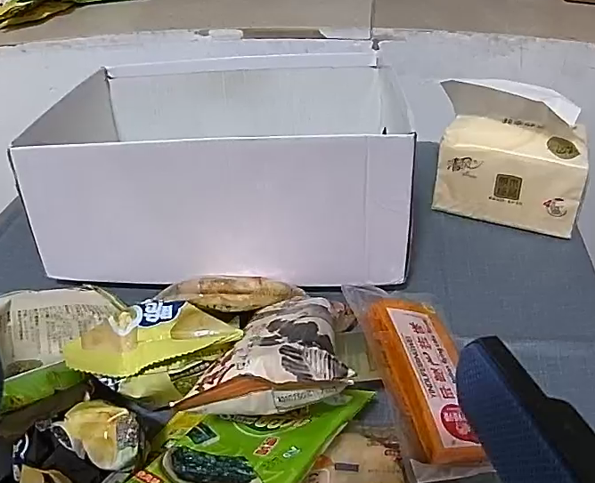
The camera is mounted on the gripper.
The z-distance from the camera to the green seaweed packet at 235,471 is 24.5 centimeters.
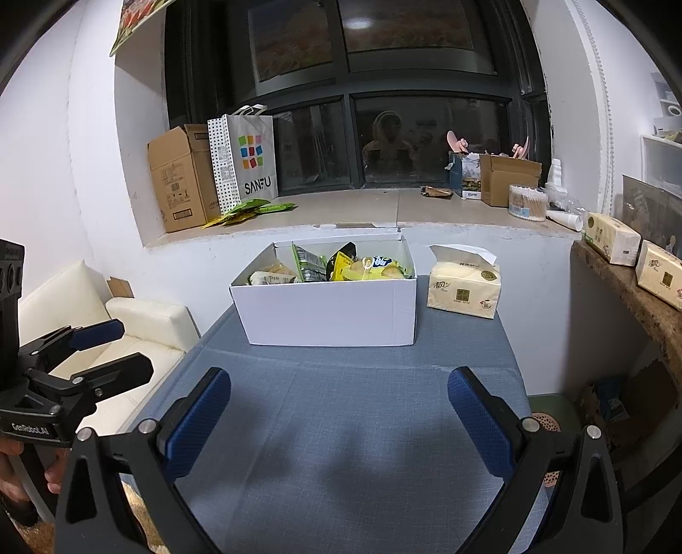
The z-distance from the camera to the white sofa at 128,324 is 95.2 centimeters.
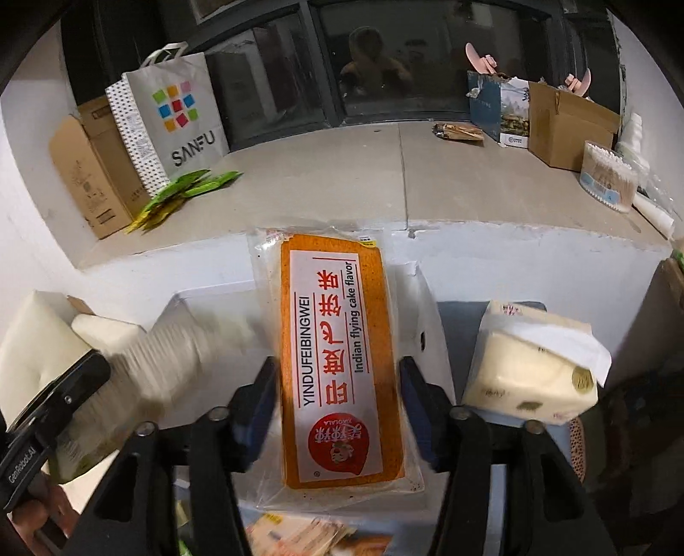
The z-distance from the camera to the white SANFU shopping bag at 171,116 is 48.5 centimeters.
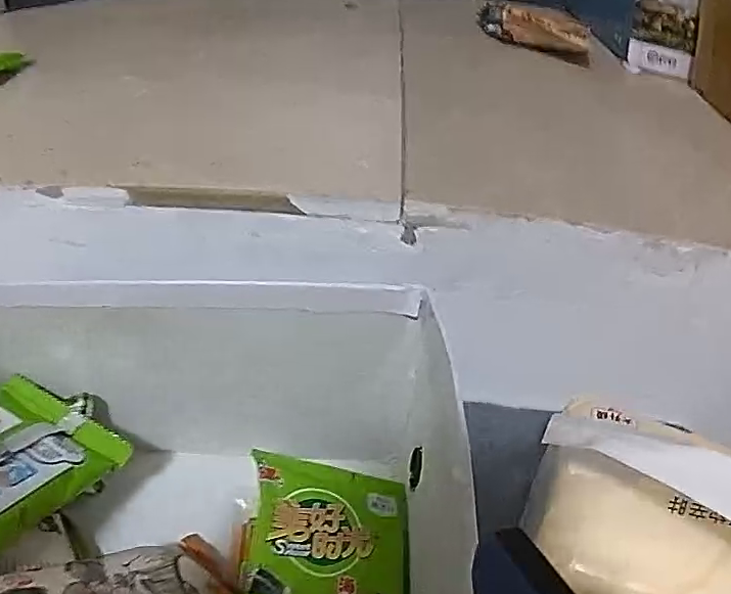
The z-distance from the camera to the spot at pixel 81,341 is 27.4 centimeters.
